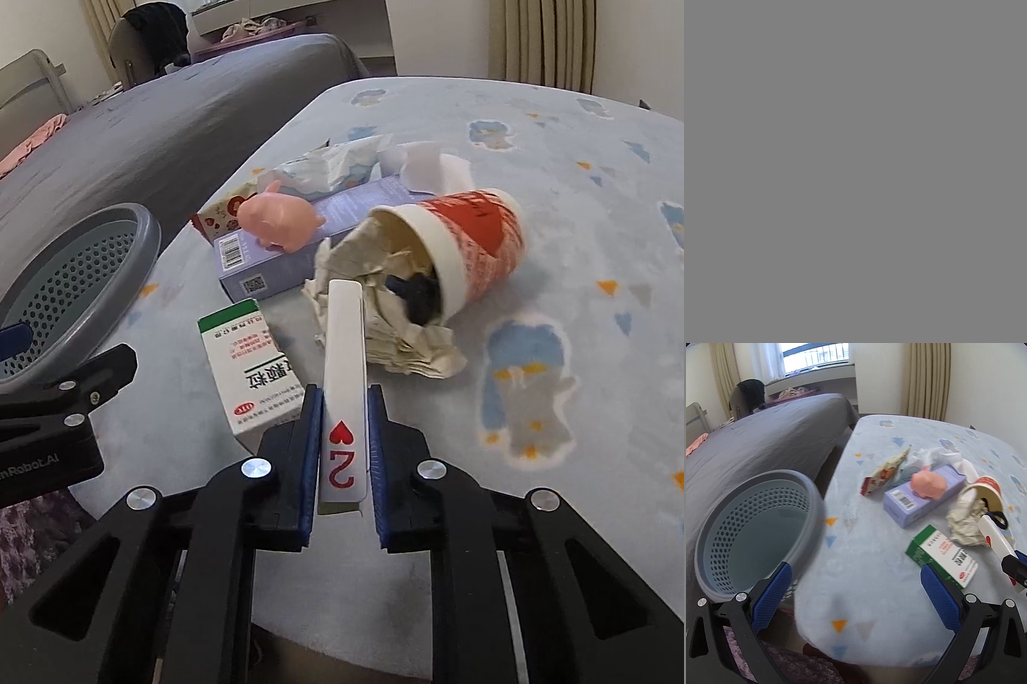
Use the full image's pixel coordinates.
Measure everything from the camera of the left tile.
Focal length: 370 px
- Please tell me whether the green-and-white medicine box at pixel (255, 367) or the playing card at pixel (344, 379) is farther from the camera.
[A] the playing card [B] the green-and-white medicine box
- [B] the green-and-white medicine box
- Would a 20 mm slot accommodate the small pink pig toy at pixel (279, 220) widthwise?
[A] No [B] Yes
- [A] No
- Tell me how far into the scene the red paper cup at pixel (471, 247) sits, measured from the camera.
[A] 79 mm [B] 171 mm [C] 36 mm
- [B] 171 mm
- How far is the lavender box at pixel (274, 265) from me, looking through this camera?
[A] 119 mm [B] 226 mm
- [B] 226 mm
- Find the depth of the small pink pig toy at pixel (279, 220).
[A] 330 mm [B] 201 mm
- [B] 201 mm
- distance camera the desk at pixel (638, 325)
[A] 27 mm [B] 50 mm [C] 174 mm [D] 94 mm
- [C] 174 mm
